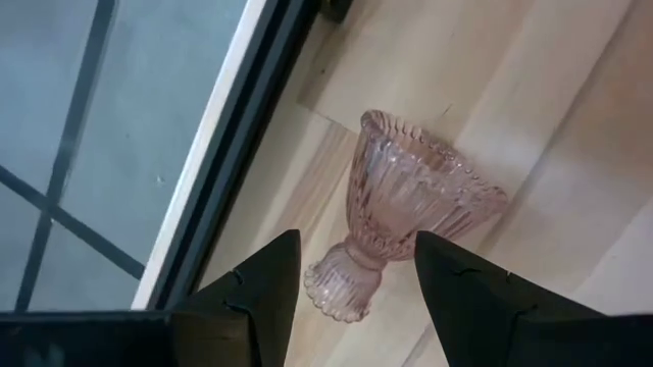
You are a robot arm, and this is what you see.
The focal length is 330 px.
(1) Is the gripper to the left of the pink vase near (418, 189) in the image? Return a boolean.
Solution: true
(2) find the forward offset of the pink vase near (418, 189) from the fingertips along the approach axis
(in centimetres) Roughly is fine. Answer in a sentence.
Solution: The forward offset of the pink vase near (418, 189) from the gripper's fingertips along the approach axis is 3cm.
